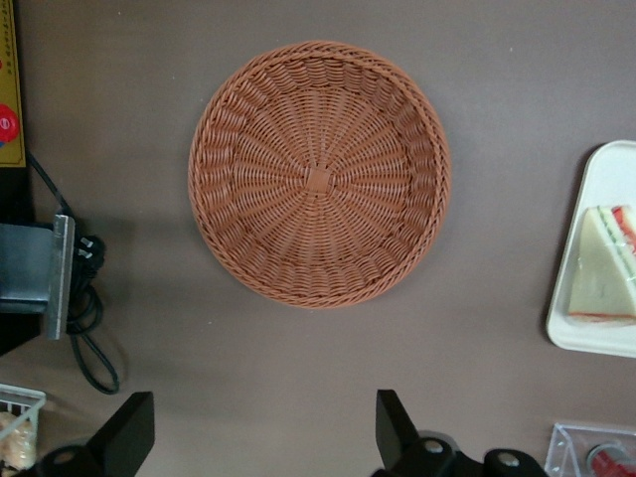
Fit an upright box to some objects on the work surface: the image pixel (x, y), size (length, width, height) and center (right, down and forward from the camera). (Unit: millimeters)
brown wicker basket: [319, 172], [285, 282, 60], [-1, -66, 458] mm

